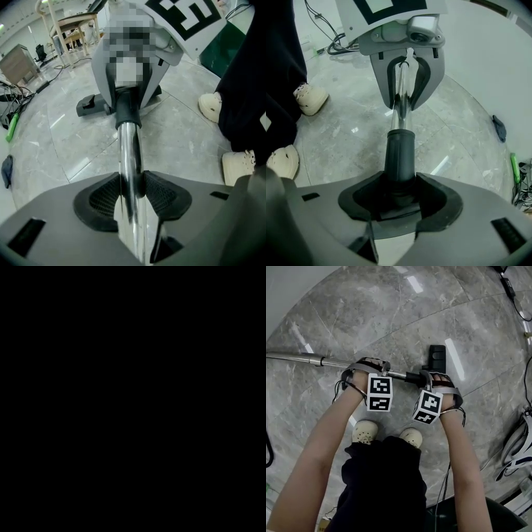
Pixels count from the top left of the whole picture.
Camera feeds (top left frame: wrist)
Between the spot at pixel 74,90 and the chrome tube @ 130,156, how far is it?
about 0.381 m

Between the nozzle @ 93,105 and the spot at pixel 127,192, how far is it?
about 0.193 m

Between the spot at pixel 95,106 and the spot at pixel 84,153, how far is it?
about 0.117 m

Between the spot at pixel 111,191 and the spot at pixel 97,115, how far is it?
about 0.193 m

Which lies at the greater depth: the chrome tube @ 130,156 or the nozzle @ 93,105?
the nozzle

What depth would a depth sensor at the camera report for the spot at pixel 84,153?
about 0.165 m

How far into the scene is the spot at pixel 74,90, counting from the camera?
about 0.275 m

